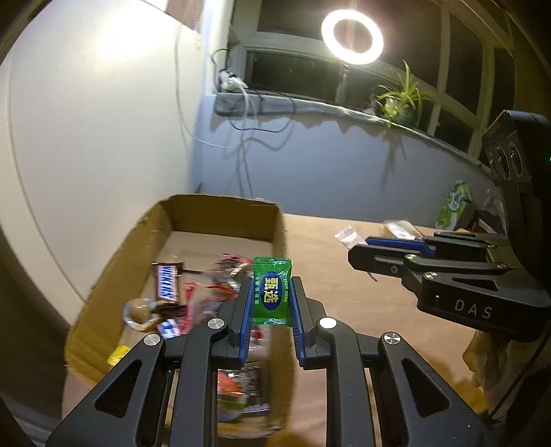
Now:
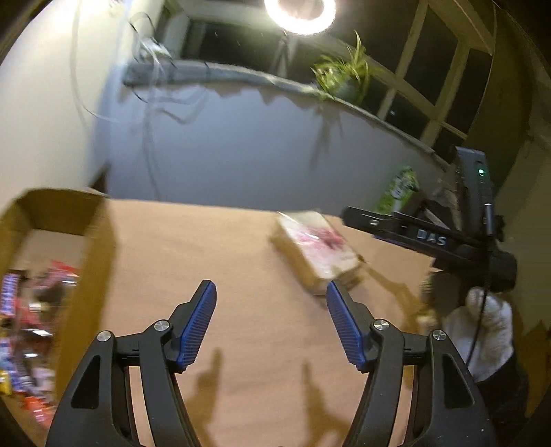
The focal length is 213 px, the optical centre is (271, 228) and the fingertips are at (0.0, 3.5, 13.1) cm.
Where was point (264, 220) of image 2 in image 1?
[372, 227]
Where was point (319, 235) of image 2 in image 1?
[414, 235]
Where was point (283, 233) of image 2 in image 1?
[391, 234]
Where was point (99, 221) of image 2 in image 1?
[281, 218]
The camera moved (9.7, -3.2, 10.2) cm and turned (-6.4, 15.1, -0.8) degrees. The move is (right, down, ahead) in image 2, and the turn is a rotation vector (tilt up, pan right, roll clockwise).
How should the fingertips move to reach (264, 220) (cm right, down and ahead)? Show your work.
In image 1: (372, 227)
Lens distortion: too large to triangulate
Estimated depth ≈ 30.6 cm
Right of the camera = (x - centre x) × depth / focal length = (264 - 271) × 30.6 / 213 = -1.0 cm
Down from the camera = (y - centre y) × depth / focal length = (220 - 228) × 30.6 / 213 = -1.1 cm
Offset = (right, down, depth) - fingertips = (-1.0, -1.1, 30.6) - (0.0, 3.5, 13.1) = (-1.0, -4.6, 17.5) cm
Between the fingers? no
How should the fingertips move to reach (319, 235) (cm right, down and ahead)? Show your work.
In image 1: (414, 235)
Lens distortion: too large to triangulate
Estimated depth ≈ 26.0 cm
Right of the camera = (x - centre x) × depth / focal length = (319 - 271) × 26.0 / 213 = 5.9 cm
Down from the camera = (y - centre y) × depth / focal length = (235 - 228) × 26.0 / 213 = 0.9 cm
Offset = (right, down, depth) - fingertips = (5.9, 0.9, 26.0) - (0.0, 3.5, 13.1) = (5.9, -2.6, 12.9) cm
Between the fingers? no
